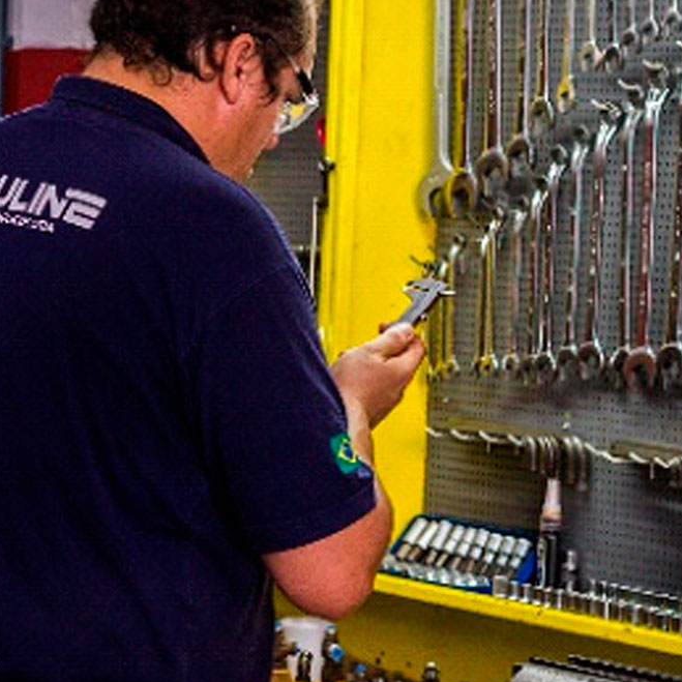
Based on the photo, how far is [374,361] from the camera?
11.7 feet

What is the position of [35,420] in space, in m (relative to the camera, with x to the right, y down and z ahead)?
(-0.25, 0.06, 2.90)

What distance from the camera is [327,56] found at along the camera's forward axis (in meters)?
6.40

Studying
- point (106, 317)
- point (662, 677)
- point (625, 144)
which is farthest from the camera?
point (625, 144)

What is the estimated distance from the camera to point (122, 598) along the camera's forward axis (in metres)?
2.91

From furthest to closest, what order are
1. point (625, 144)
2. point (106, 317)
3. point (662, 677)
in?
1. point (625, 144)
2. point (662, 677)
3. point (106, 317)

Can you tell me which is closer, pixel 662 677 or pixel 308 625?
pixel 662 677

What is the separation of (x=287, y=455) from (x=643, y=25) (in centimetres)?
288

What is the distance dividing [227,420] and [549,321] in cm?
306

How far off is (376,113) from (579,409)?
0.67 meters

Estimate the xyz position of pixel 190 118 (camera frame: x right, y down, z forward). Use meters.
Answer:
(-0.13, -0.19, 3.15)

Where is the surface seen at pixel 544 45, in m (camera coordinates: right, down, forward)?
(0.34, -0.49, 5.96)

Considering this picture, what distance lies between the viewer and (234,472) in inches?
115

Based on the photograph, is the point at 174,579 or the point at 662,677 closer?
the point at 174,579

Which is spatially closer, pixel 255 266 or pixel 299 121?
pixel 255 266

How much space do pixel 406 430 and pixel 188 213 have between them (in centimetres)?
334

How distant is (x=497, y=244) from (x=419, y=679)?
75cm

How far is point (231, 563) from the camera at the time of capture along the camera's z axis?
9.84 ft

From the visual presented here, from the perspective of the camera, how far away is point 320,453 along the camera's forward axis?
9.62 ft

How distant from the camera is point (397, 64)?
244 inches

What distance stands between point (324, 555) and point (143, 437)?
182mm

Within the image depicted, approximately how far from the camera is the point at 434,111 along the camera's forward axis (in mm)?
6188

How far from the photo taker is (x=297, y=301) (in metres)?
2.96
